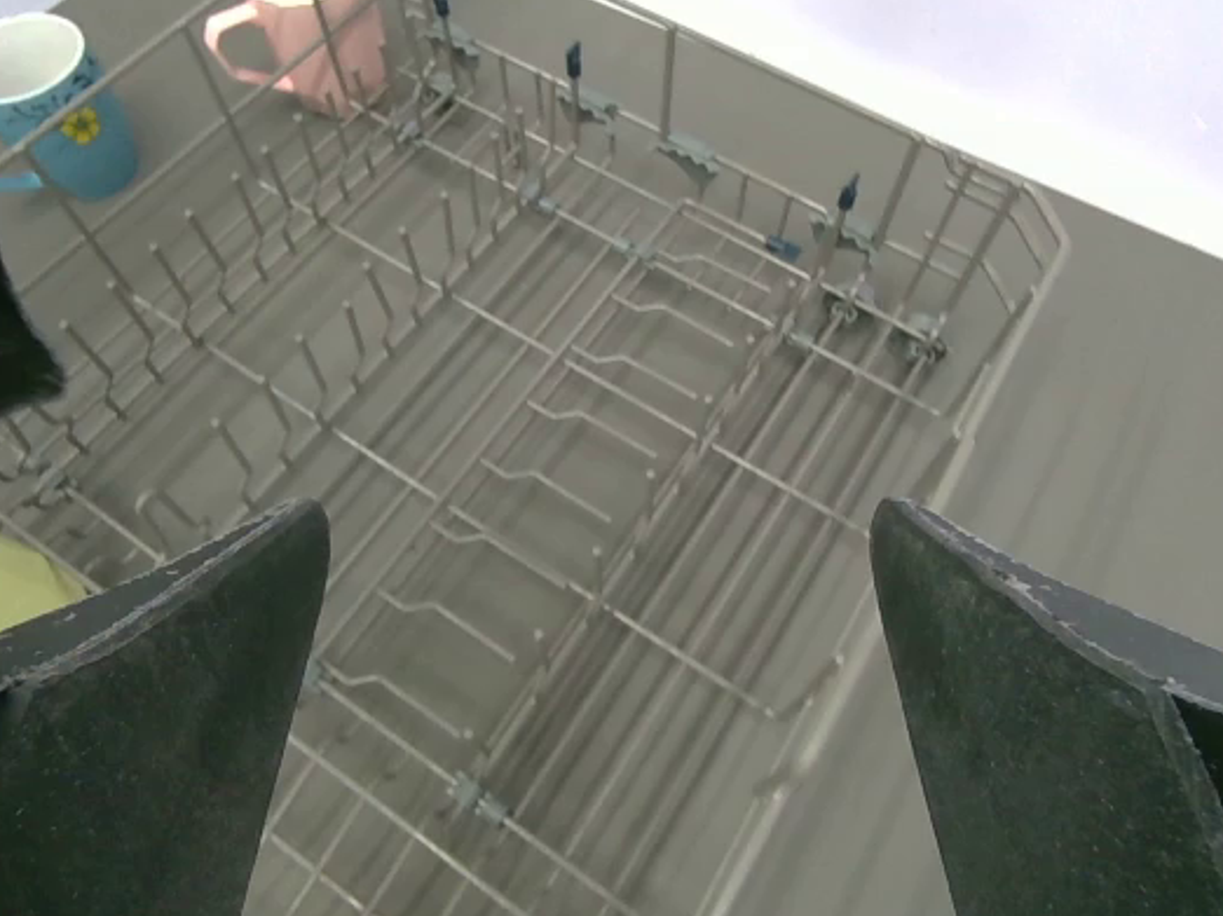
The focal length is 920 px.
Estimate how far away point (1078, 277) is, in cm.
60.0
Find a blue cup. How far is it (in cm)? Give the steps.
Location: (19, 69)
Opposite edges: (9, 144), (99, 65)
Size in the image = √((99 - 9)² + (144 - 65)²) = 120 px
True size ≈ 7.9 cm
Depth = focal length × true size / size in the image = 920 × 7.9 / 120 = 60.6 cm
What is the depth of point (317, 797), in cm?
44.8
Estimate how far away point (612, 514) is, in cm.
51.8
